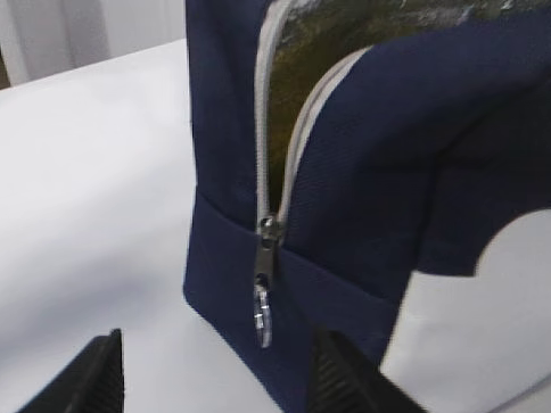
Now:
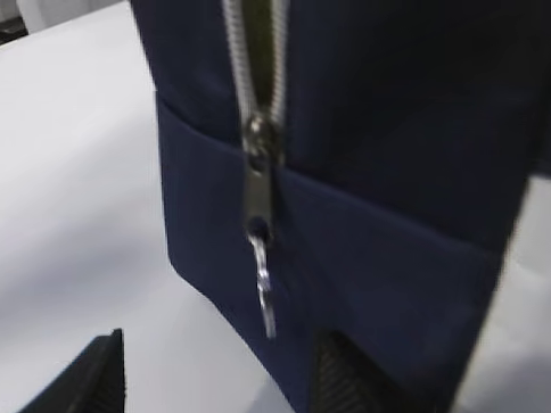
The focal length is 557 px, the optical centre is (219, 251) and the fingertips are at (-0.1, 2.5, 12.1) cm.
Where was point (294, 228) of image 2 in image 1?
[284, 282]
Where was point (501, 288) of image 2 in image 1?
[398, 324]
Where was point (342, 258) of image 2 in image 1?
[308, 302]
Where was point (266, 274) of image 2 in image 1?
[267, 308]
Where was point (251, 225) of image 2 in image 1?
[257, 278]
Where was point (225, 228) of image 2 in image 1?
[236, 279]
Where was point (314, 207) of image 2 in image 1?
[295, 272]
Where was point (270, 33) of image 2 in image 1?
[283, 173]
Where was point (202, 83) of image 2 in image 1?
[234, 192]
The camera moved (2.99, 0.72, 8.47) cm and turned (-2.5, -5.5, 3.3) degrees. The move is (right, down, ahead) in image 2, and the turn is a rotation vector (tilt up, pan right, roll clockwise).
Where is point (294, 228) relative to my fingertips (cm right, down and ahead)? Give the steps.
In image 1: (284, 282)
Lens distortion: small
Without the rotation = (284, 282) rotated by (2.5, 5.5, -3.3) degrees = (340, 253)
Parallax in x = 340 - 294 = 46 px
Pixels from centre = 340 - 219 = 121 px
Depth = (focal length × move right - pixels from centre × move ahead) / parallax = (557 × 2.99 - 121 × 8.47) / 46 = (1665.43 - 1024.87) / 46 = 640.56 / 46 = 13.9 cm
Right of the camera = (x - centre x) × depth / focal length = (294 - 219) × 13.9 / 557 = 1.9 cm
Down from the camera = (y - centre y) × depth / focal length = (228 - 251) × 13.9 / 557 = -0.6 cm
Offset = (right, down, depth) - fingertips = (1.9, -0.6, 13.9) - (-0.1, 2.5, 12.1) = (2.0, -3.1, 1.8) cm
Is that point where the fingertips would close? no
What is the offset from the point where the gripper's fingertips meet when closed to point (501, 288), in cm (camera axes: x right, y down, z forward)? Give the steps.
In image 1: (398, 324)
Lens distortion: small
Without the rotation = (398, 324) rotated by (2.5, 5.5, -3.3) degrees = (461, 289)
Parallax in x = 461 - 501 = -40 px
Pixels from centre = 461 - 219 = 242 px
Depth = (focal length × move right - pixels from centre × move ahead) / parallax = (557 × 2.99 - 242 × 8.47) / (-40) = (1665.43 - 2049.74) / (-40) = -384.31 / (-40) = 9.6 cm
Right of the camera = (x - centre x) × depth / focal length = (501 - 219) × 9.6 / 557 = 4.9 cm
Down from the camera = (y - centre y) × depth / focal length = (288 - 251) × 9.6 / 557 = 0.6 cm
Offset = (right, down, depth) - fingertips = (4.9, 0.6, 9.6) - (-0.1, 2.5, 12.1) = (5.0, -1.9, -2.5) cm
Is that point where the fingertips would close? no
